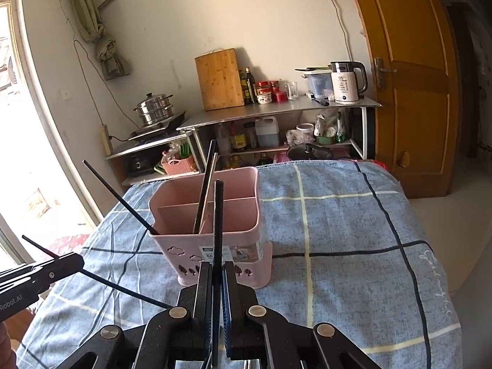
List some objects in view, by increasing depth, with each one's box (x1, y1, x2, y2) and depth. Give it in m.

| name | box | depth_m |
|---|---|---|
| pink plastic basket | [149, 167, 272, 288] | 0.300 |
| electric kettle | [328, 61, 368, 104] | 0.851 |
| red lidded jar | [272, 91, 288, 102] | 1.262 |
| red lidded jar | [256, 81, 271, 95] | 1.297 |
| dark glass bottle | [245, 67, 258, 103] | 1.306 |
| wooden cutting board | [195, 49, 244, 111] | 1.326 |
| white plastic jug | [255, 116, 280, 148] | 1.410 |
| pink plastic basket | [161, 156, 197, 175] | 1.411 |

